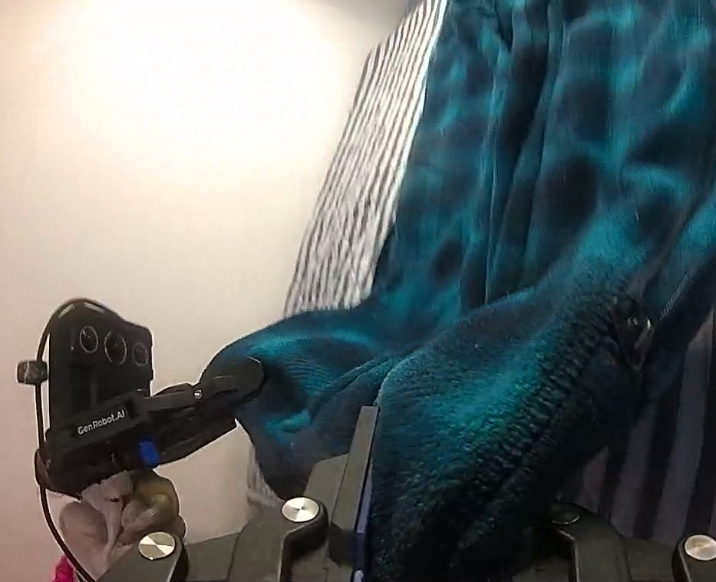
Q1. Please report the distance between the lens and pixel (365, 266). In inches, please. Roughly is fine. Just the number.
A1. 18

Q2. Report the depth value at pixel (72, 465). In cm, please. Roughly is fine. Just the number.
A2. 25

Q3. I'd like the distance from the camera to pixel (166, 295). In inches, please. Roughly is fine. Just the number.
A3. 25

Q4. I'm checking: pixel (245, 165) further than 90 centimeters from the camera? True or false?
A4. False.

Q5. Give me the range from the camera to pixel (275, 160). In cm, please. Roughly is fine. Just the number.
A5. 70

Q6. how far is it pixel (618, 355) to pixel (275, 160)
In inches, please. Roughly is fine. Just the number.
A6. 27

